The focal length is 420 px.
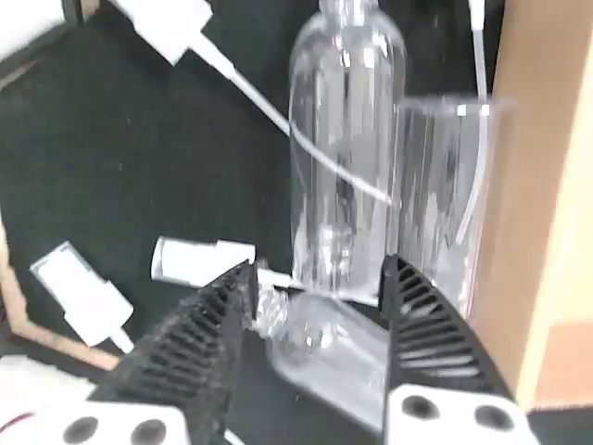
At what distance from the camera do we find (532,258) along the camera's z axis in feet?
0.476

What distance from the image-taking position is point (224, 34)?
159mm

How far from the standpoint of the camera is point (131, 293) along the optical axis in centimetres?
19.1

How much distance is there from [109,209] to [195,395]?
116 millimetres

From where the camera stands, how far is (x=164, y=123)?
0.168 metres

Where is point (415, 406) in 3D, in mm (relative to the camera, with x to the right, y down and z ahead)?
(23, 35, 78)

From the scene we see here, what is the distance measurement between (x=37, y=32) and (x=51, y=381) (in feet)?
0.506

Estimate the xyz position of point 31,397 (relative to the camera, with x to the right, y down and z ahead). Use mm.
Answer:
(-123, 86, 200)

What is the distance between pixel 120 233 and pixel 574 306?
0.222m

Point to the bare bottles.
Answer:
(347, 139)

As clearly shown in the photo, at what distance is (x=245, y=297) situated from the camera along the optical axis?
0.119 meters

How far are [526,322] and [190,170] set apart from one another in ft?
0.456

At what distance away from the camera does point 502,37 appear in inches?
6.55

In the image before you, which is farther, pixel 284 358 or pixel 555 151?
pixel 284 358

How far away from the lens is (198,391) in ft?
0.279

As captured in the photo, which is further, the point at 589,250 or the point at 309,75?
the point at 589,250

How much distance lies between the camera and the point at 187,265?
182 mm
